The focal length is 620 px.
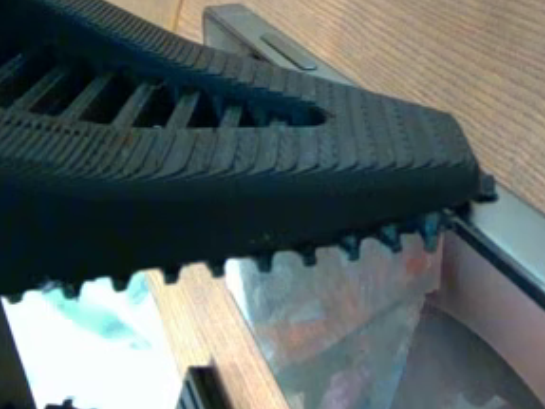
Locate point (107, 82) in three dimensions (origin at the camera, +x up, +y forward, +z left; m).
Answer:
(0.013, 0.067, 0.017)

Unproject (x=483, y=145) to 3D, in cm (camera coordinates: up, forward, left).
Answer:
(2.7, 27.4, -9.5)

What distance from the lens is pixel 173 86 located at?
0.217ft

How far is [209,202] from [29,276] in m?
0.014

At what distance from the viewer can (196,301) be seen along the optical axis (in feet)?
1.887

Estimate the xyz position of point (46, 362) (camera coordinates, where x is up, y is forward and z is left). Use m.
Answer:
(-0.233, 0.918, 0.332)

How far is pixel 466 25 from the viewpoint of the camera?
0.294 meters

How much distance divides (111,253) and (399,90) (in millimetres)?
309

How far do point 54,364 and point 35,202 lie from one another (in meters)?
0.963

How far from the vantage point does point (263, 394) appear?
43.6cm

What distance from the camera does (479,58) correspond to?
0.284 meters

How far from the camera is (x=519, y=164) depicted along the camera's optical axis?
253 mm

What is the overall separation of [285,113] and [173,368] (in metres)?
0.584

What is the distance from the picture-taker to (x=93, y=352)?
0.942 metres

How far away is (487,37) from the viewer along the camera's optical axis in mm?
281

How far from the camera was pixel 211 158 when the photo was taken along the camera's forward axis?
5.0 cm
